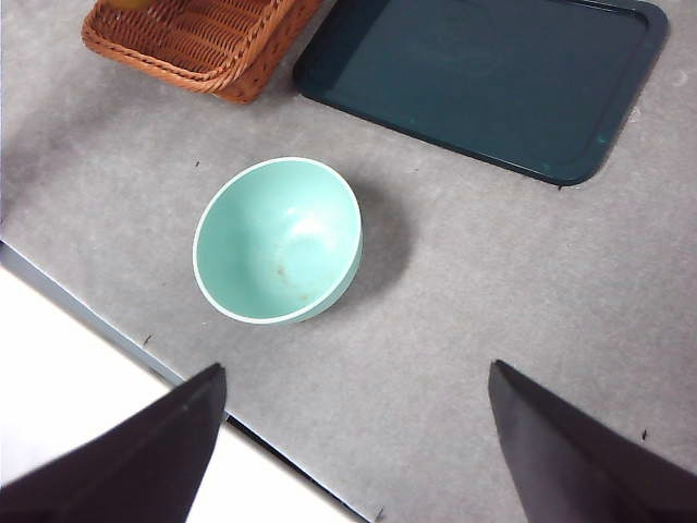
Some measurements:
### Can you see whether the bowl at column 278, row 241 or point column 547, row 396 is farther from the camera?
the bowl at column 278, row 241

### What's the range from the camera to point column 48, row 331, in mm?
417 millimetres

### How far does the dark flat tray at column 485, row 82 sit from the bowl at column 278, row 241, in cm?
20.4 centimetres

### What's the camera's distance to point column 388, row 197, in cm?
37.9 centimetres

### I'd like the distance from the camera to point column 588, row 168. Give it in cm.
33.8 centimetres

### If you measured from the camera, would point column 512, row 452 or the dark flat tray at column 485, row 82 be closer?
point column 512, row 452

